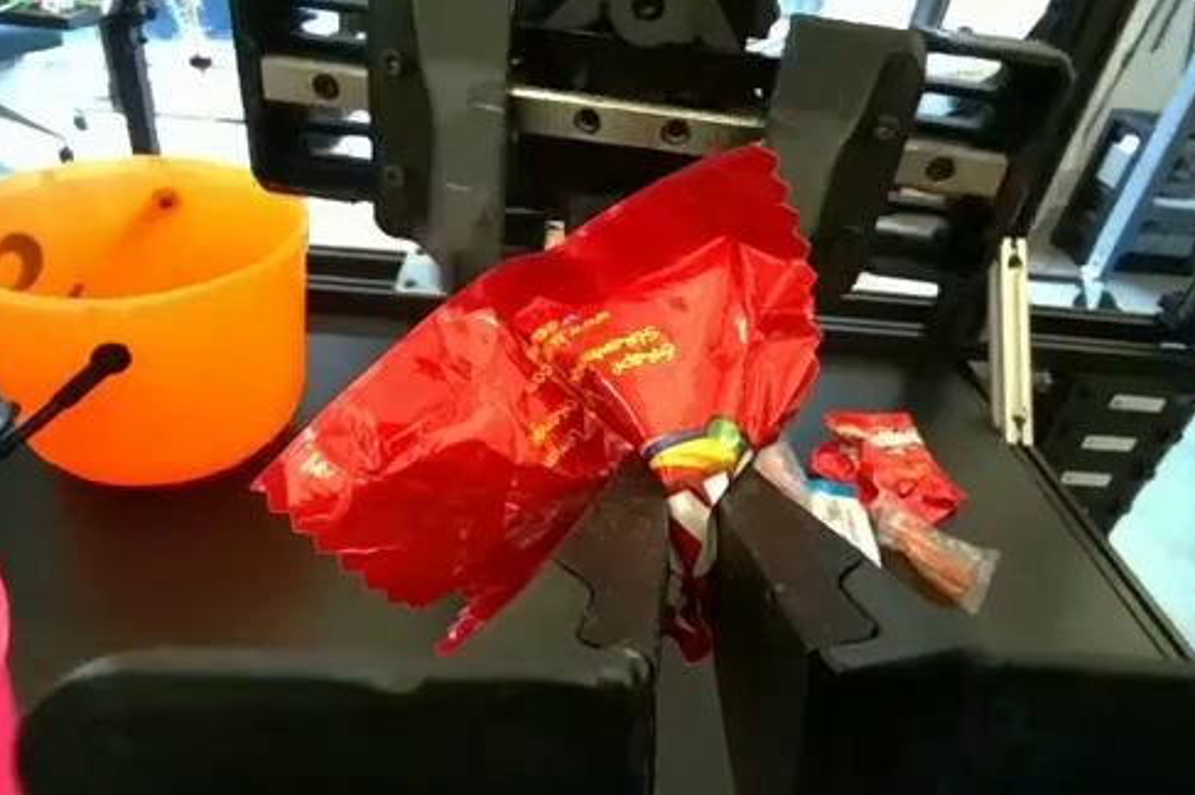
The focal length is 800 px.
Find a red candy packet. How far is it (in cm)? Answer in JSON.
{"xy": [631, 337], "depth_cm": 10.3}
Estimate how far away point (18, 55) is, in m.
2.48
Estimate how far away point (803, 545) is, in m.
0.08
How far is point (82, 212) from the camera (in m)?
0.46
